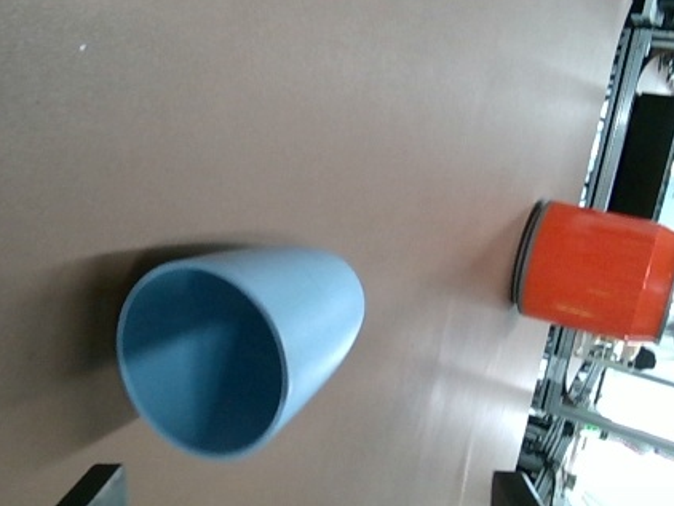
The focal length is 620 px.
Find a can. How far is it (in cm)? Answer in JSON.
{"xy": [596, 272], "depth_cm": 83.1}
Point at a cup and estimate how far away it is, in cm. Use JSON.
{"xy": [240, 347], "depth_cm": 28.4}
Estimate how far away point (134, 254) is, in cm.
23.8
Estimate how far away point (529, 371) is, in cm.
123.6
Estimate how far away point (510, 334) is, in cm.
96.8
